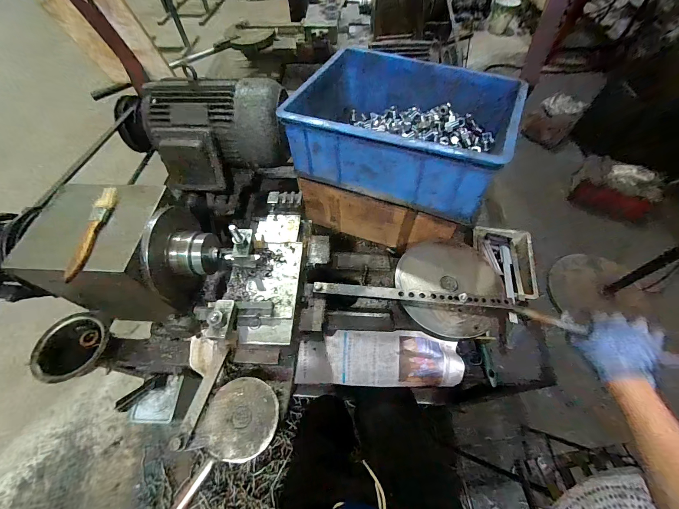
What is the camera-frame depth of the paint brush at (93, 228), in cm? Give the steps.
Edge pixels: (114, 187), (65, 282)
Real size parallel to the image plane: about 14.8 cm
Size in the image = sqrt((114 - 65)^2 + (282 - 187)^2) = 107 px
Focal length: about 290 px
Distance = focal length * real size / size in the image = 290 * 14.8 / 107 = 40.1 cm
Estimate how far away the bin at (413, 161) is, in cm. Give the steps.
Edge pixels: (277, 108), (513, 158)
Real size parallel to the image plane: about 49.7 cm
Size in the image = sqrt((513 - 277)^2 + (158 - 108)^2) = 241 px
Distance = focal length * real size / size in the image = 290 * 49.7 / 241 = 59.8 cm
